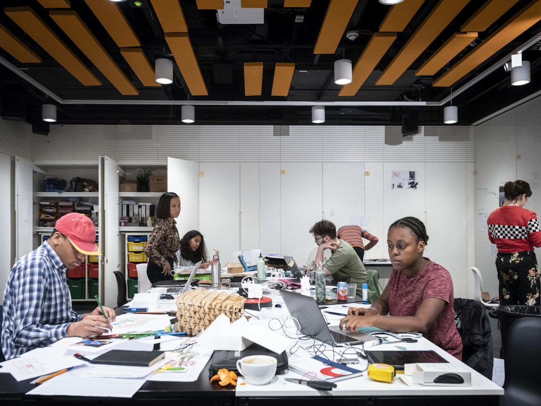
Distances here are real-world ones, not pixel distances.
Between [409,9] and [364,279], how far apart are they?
2.57 metres

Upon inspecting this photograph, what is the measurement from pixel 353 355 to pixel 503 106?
5.73 metres

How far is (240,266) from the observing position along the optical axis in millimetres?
4783

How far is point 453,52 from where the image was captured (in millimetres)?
4062

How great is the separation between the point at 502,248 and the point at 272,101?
372cm

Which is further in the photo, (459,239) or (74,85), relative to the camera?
(459,239)

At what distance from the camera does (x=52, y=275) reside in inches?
83.6

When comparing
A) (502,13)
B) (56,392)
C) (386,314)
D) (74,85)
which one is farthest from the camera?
(74,85)

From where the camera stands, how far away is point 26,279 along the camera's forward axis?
201 centimetres

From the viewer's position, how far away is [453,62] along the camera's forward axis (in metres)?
5.02

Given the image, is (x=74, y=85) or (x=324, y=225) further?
(x=74, y=85)

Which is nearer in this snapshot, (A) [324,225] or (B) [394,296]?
(B) [394,296]

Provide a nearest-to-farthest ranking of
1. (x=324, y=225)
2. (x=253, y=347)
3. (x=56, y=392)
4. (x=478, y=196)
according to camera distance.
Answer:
(x=56, y=392)
(x=253, y=347)
(x=324, y=225)
(x=478, y=196)

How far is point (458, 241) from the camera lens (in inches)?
284

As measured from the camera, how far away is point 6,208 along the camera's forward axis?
6156mm

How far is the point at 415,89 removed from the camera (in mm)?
5924

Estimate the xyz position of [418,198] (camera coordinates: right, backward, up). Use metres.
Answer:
(2.77, -7.23, 0.08)

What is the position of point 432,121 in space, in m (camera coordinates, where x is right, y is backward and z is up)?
(2.86, -6.79, 1.44)

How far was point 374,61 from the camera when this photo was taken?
14.3 feet

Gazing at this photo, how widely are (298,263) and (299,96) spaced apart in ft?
9.75

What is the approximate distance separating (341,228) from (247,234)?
1.86 metres

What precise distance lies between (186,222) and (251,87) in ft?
8.72

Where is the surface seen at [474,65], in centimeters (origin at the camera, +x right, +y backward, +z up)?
(233, -440, 157)
